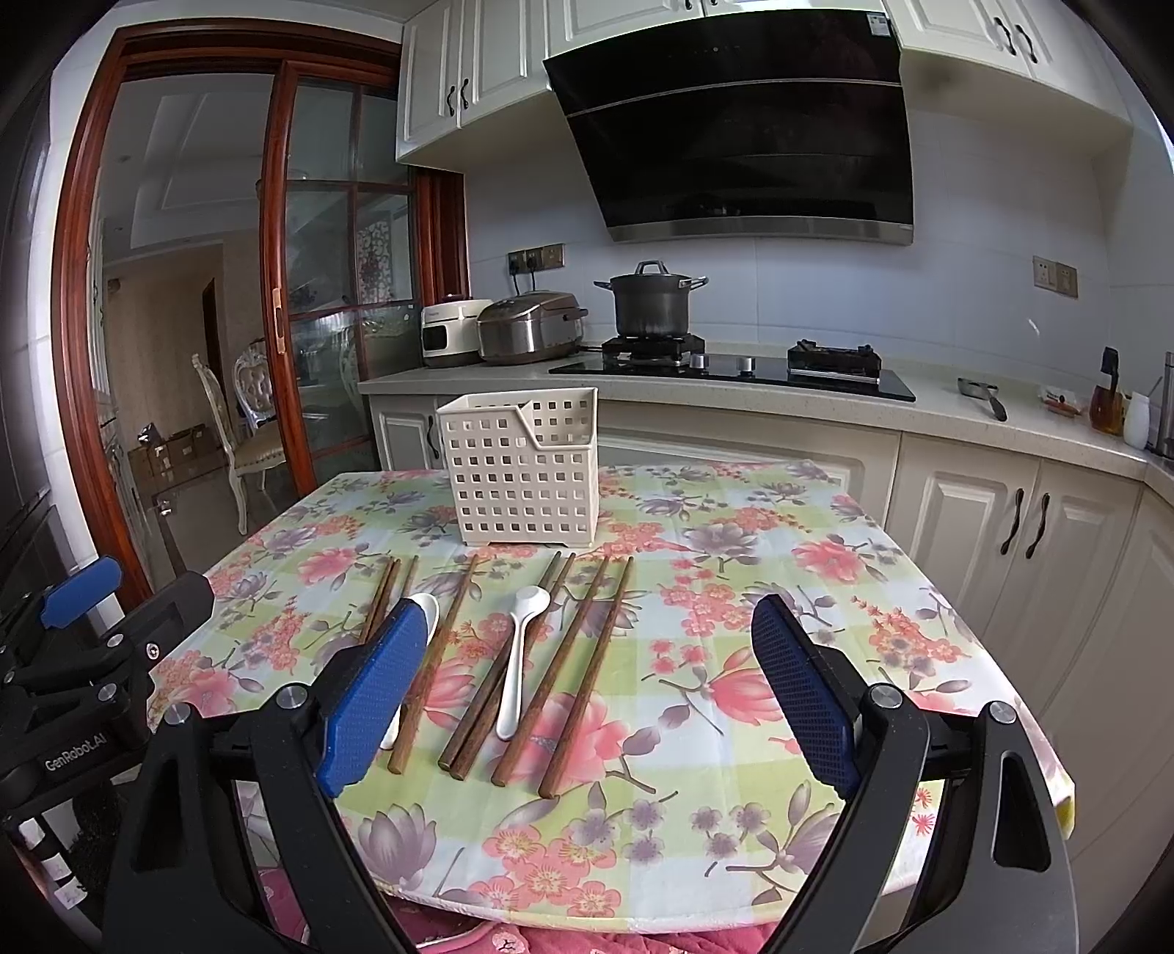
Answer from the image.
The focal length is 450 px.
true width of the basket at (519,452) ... 0.149 m
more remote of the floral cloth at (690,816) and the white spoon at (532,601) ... the white spoon
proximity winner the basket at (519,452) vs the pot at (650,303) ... the basket
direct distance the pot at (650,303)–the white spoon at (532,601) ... 0.886 m
